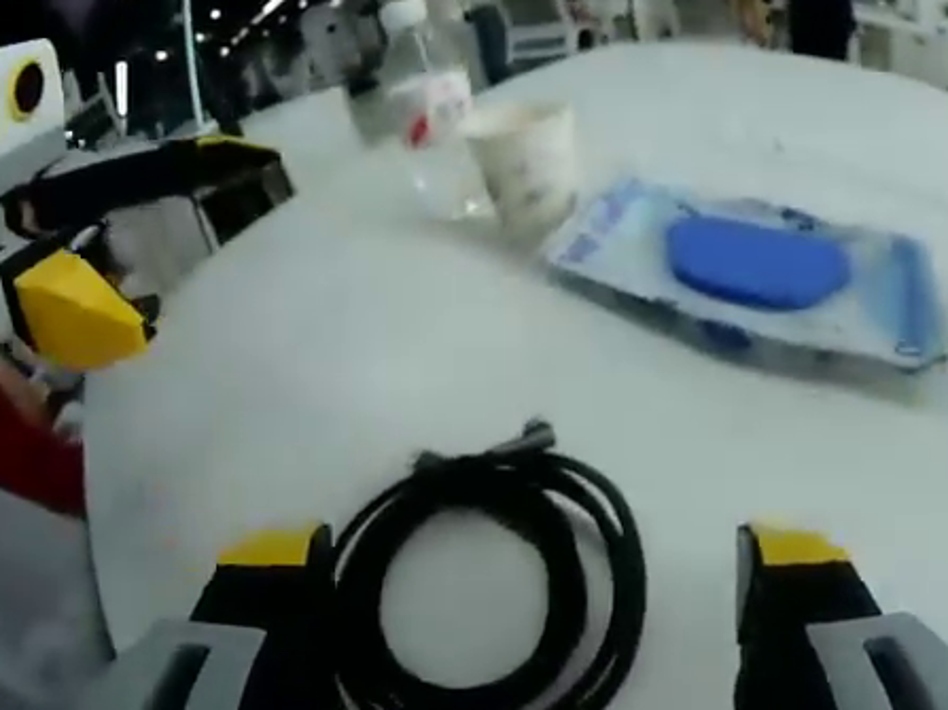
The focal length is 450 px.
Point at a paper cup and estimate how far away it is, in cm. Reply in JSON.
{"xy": [527, 164], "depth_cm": 24.6}
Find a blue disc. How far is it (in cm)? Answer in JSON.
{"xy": [766, 270], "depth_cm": 20.2}
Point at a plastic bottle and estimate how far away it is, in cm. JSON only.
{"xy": [420, 107], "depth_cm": 27.6}
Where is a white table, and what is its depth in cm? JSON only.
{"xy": [268, 344], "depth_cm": 27.4}
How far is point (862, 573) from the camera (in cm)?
10.4
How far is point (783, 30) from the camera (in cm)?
184.7
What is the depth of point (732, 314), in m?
0.189
